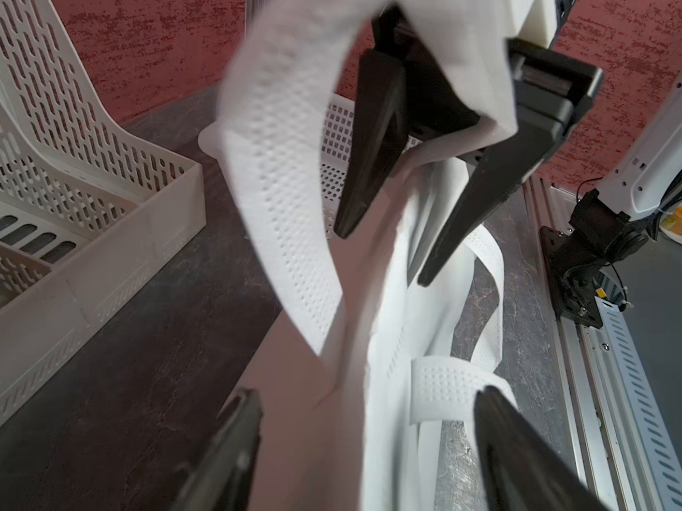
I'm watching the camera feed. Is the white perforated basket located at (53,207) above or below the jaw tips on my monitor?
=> Above.
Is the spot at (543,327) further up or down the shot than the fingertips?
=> Up.
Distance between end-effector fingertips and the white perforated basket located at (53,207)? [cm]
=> 41.9 cm.
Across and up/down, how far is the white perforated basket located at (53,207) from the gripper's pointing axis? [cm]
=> 33.2 cm to the left, 5.8 cm down.
